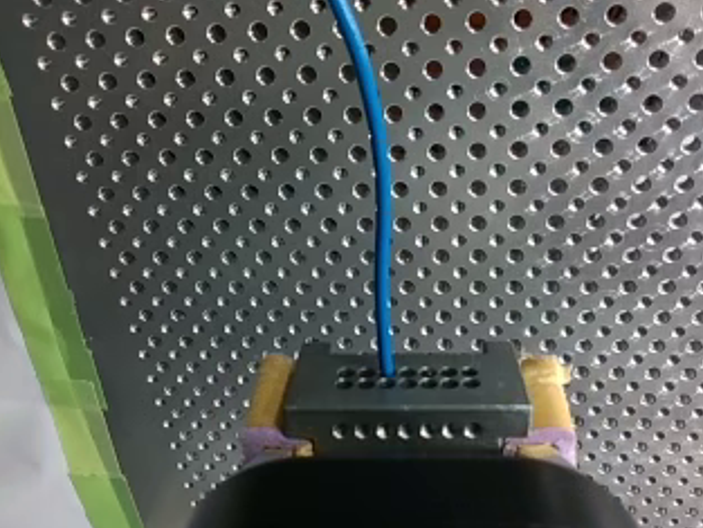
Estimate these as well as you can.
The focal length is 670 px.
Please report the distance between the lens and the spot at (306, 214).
0.367 metres
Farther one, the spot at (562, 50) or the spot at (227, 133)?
the spot at (227, 133)
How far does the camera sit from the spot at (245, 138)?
0.350 metres
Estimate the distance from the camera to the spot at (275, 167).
0.356 metres
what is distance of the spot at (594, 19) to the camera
0.293 metres
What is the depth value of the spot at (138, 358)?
0.442 metres
